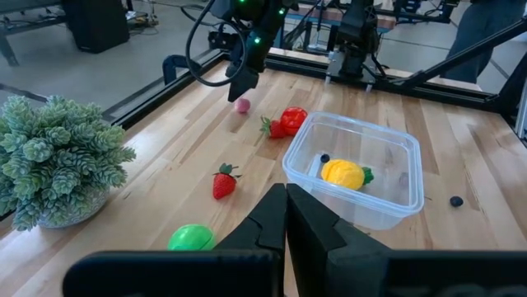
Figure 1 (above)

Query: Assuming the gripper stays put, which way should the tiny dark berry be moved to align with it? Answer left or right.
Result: Left
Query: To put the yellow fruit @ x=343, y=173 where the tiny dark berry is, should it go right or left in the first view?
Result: Right
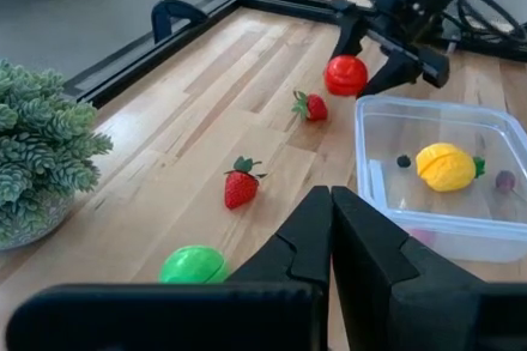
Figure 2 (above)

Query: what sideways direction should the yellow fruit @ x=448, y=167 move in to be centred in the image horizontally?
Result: Left
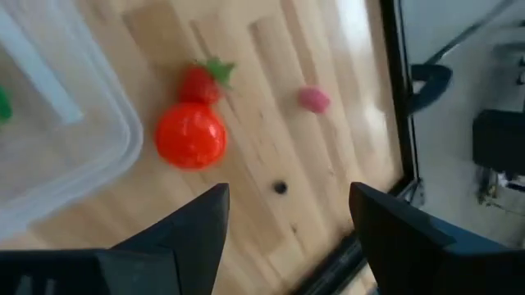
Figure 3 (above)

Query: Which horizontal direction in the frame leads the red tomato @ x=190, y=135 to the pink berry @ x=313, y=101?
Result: Right
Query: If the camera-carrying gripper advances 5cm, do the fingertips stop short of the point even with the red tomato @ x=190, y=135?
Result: Yep
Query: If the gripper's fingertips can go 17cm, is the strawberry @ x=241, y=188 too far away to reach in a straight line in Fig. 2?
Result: Yep
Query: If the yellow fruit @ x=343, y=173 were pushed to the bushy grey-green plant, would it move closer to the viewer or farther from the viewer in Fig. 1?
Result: Closer
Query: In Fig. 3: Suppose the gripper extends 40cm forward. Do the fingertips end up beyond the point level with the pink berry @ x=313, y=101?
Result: Yep
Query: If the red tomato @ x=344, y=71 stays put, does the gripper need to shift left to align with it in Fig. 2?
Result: Nope
